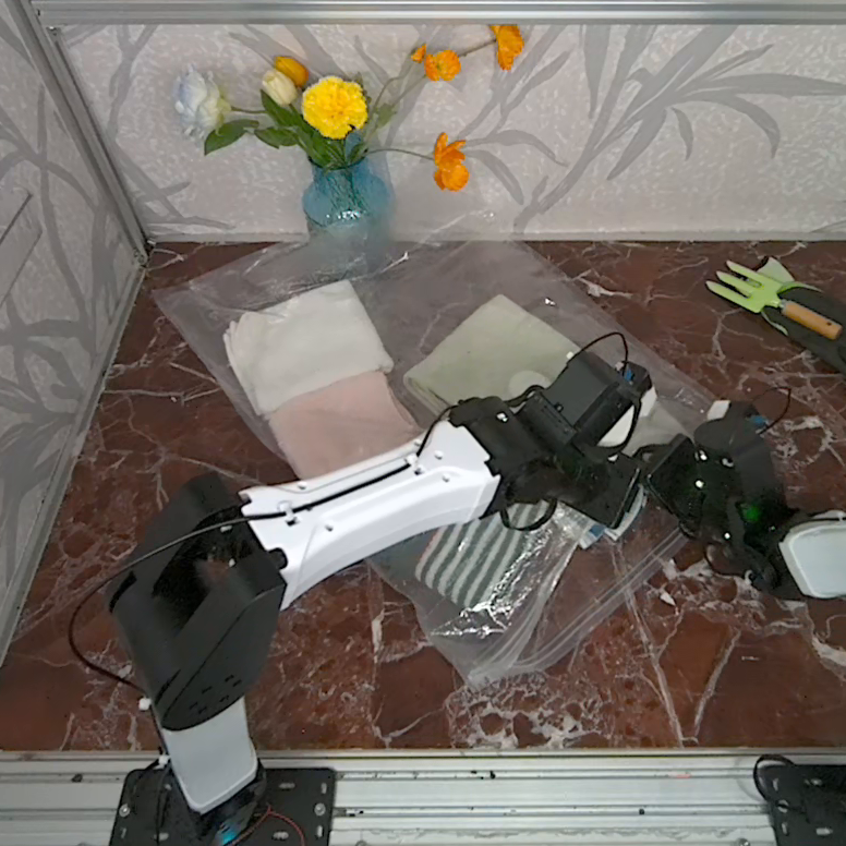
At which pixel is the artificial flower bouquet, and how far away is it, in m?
(330, 119), 0.923 m
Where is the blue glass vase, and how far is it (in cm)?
(341, 206), 112.8 cm
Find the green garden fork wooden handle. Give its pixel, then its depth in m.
(796, 313), 1.122 m
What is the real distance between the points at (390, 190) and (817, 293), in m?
0.64
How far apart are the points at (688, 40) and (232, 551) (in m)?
0.83
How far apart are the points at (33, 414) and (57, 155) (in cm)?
34.1
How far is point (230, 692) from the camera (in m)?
0.48
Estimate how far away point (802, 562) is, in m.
0.66
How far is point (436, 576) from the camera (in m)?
0.86
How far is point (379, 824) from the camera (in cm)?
75.1
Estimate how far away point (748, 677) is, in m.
0.84
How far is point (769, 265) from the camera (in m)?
1.19
